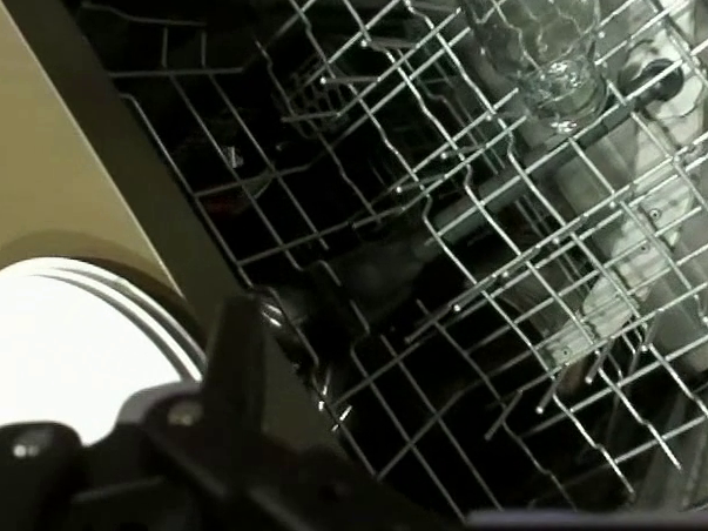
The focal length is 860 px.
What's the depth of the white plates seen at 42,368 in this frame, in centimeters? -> Its depth is about 40.6 centimeters.
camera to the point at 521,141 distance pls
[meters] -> About 0.623 meters from the camera.
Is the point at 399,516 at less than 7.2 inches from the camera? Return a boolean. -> true
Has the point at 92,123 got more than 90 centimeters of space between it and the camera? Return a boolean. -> false
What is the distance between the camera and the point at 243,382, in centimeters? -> The depth is 12.8 centimeters.
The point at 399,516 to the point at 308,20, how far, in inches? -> I get 25.0 inches.
